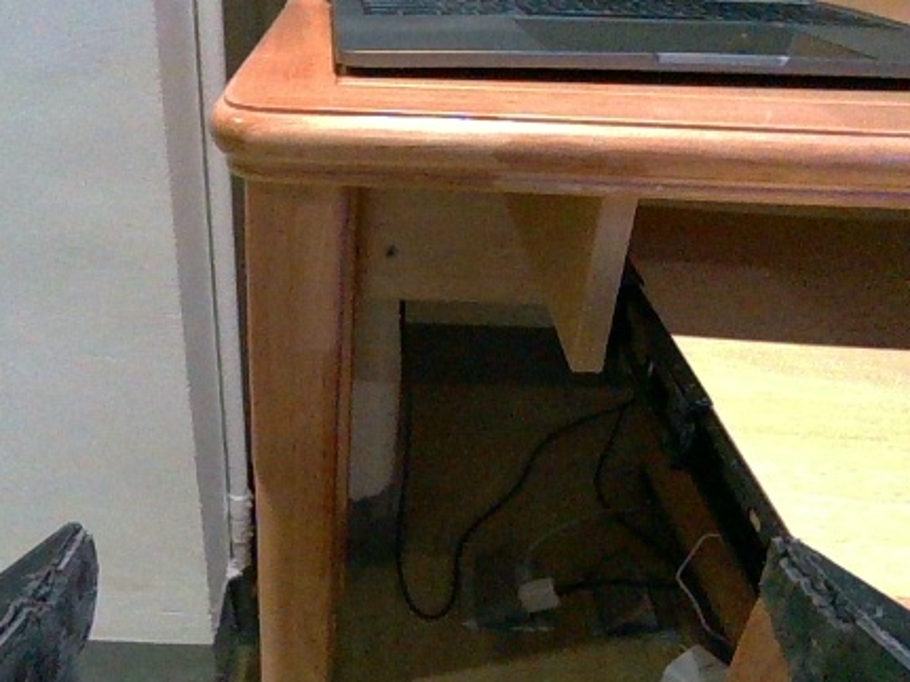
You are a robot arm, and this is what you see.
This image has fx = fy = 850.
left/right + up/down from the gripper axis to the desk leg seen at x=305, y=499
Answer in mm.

left 31, then down 173

